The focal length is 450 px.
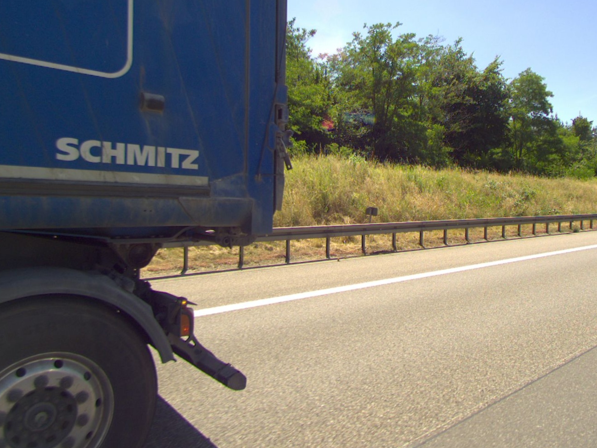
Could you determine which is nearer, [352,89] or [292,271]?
[352,89]

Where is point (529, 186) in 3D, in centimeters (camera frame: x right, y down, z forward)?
(1367, -211, 2598)

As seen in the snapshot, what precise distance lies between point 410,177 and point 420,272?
36.9ft

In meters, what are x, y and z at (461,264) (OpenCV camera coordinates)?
(3.82, 0.90, 10.46)

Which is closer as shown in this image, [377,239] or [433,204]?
[377,239]

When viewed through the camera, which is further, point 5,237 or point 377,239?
point 377,239

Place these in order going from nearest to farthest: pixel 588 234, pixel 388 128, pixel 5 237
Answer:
pixel 5 237
pixel 588 234
pixel 388 128

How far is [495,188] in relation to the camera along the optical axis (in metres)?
22.9

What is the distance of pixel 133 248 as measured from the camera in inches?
108

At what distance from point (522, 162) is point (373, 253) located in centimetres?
4078

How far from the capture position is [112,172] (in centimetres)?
210

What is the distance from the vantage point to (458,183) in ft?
71.1

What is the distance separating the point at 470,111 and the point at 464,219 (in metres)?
36.7

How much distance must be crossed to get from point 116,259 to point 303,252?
9.35 meters

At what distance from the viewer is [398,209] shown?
16.9 metres

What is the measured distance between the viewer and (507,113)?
44891 millimetres

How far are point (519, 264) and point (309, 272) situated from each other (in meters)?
4.91

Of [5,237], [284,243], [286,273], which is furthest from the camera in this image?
[284,243]

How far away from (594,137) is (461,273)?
71.2 metres

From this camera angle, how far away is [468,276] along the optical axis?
8764 mm

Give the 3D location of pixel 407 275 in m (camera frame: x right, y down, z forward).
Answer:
(2.27, 1.02, 9.32)

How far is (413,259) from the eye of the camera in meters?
11.4

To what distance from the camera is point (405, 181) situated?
19.4 m
